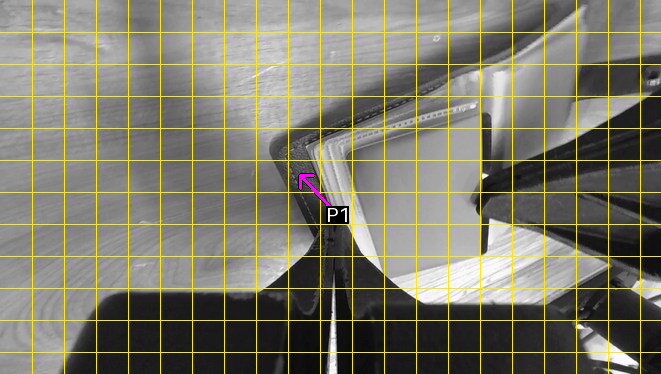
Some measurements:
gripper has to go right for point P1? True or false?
false
